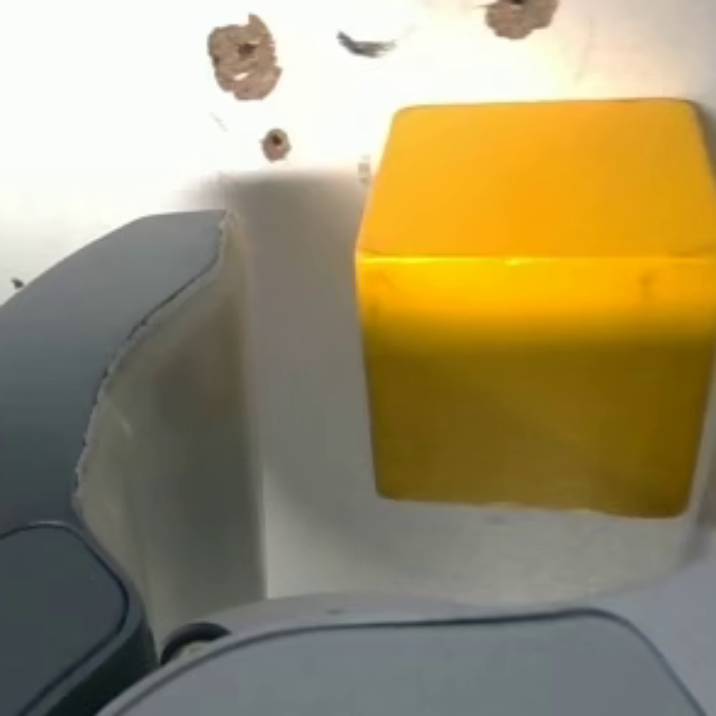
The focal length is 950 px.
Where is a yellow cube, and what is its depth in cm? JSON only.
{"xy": [541, 298], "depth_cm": 9.9}
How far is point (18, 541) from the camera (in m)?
0.074
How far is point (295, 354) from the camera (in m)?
0.171
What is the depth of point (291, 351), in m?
0.171
